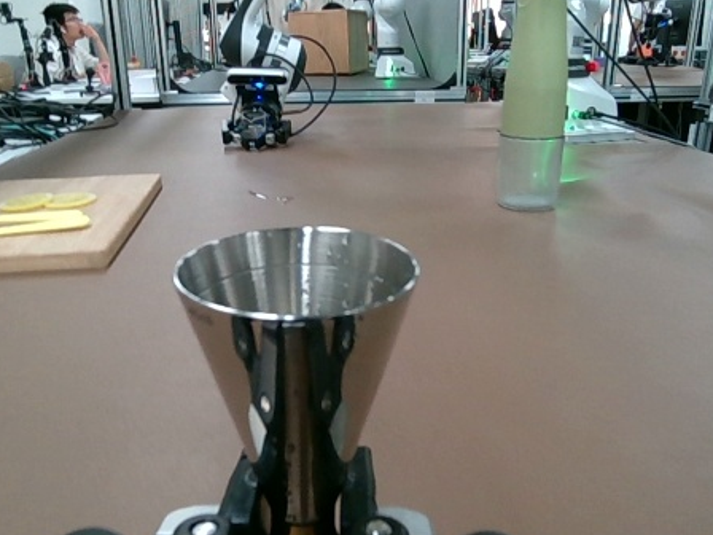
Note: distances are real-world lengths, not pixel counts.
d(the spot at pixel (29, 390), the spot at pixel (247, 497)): 27.4 cm
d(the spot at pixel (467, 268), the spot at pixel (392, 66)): 263.2 cm
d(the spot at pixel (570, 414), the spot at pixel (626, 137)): 98.0 cm
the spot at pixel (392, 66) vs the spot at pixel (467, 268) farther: the spot at pixel (392, 66)
